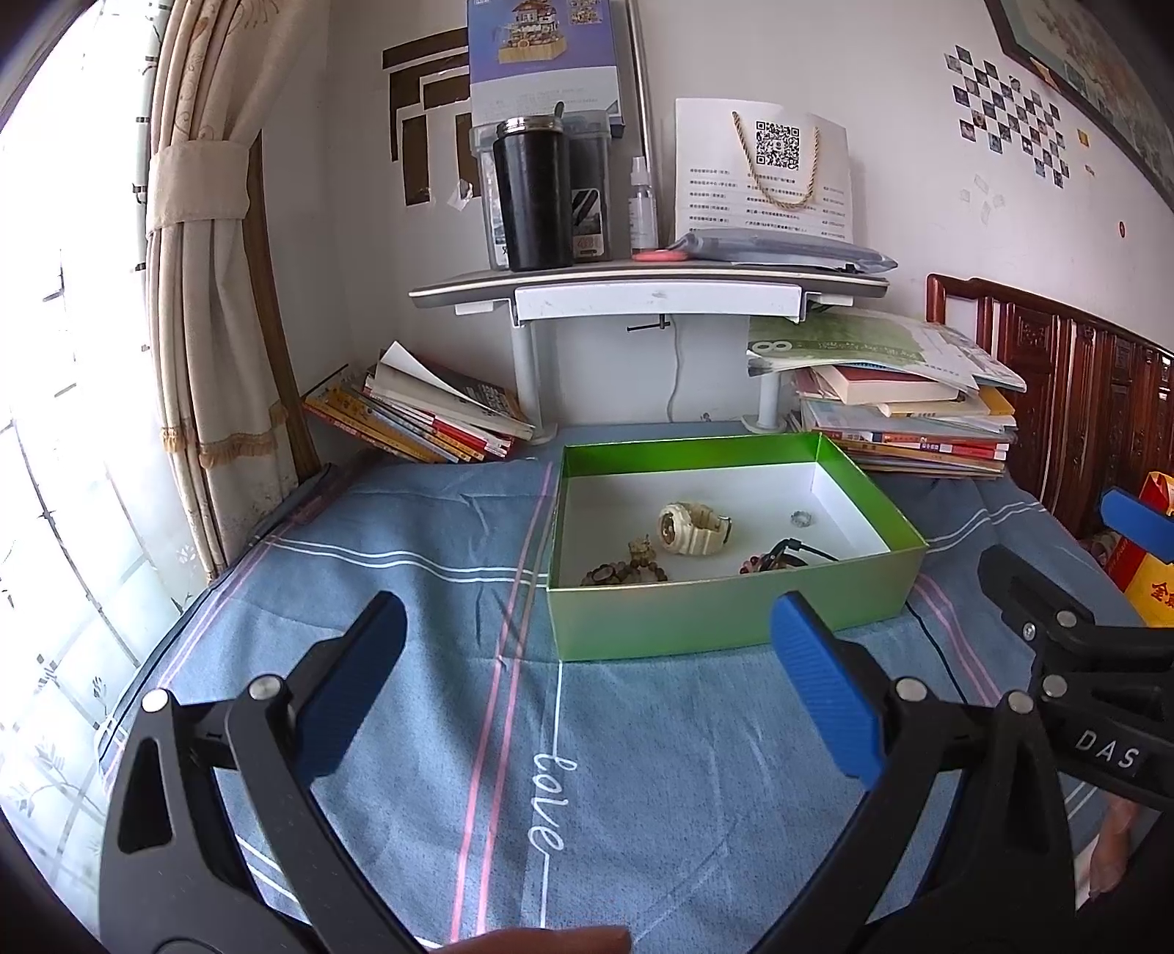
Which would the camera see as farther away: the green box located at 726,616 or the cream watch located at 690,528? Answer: the cream watch
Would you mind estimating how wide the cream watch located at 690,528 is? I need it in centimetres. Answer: approx. 6.6 centimetres
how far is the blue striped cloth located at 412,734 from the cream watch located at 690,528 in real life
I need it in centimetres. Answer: approx. 26.8 centimetres
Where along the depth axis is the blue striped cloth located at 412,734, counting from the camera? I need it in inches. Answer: approx. 9.5 inches
